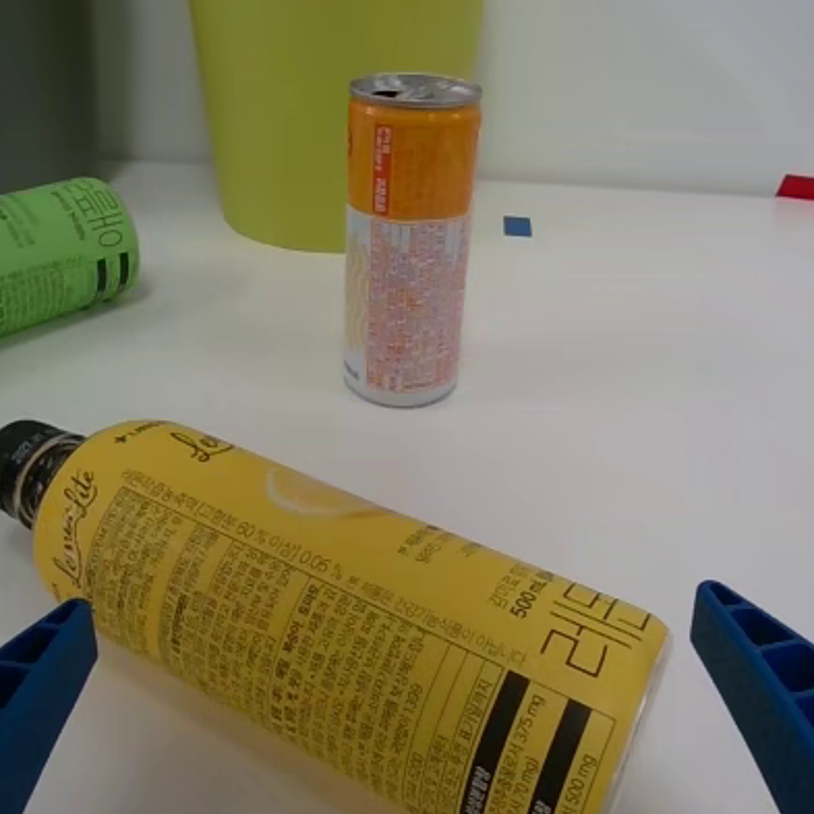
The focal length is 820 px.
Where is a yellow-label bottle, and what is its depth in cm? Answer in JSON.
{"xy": [336, 641], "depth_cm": 18.0}
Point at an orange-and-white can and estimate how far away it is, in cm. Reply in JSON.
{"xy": [409, 239], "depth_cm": 31.7}
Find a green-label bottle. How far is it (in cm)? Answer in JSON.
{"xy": [3, 264], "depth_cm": 36.7}
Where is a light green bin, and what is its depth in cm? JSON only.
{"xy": [332, 13], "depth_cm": 42.7}
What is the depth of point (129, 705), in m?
0.226
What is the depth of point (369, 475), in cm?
32.0
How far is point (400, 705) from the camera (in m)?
0.172
